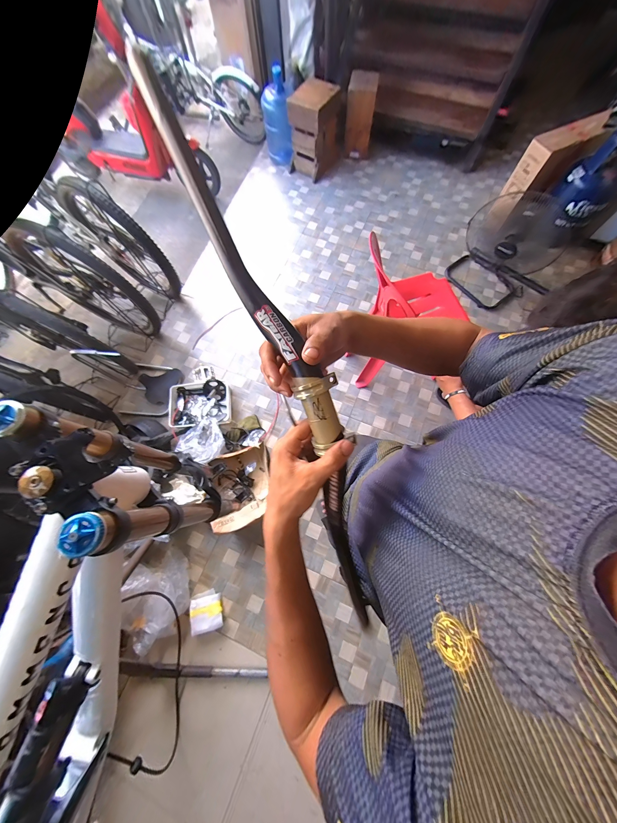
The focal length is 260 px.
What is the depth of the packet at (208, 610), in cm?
121.1
